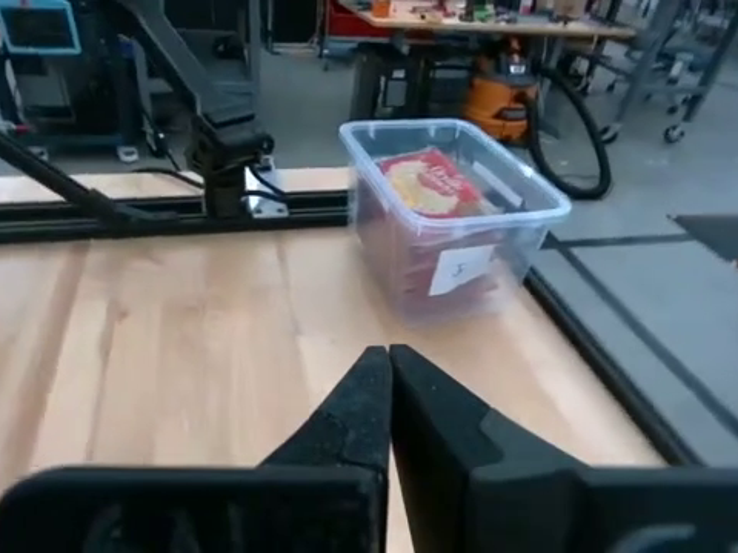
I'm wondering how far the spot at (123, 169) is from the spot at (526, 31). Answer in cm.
approximately 239.9 centimetres
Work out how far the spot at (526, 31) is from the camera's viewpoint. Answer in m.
approximately 2.976 metres
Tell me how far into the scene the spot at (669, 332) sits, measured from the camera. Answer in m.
approximately 1.971 metres
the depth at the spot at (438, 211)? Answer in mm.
approximately 561 millimetres
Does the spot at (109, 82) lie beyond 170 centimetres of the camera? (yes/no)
yes
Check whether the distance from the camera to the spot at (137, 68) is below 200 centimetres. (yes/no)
no
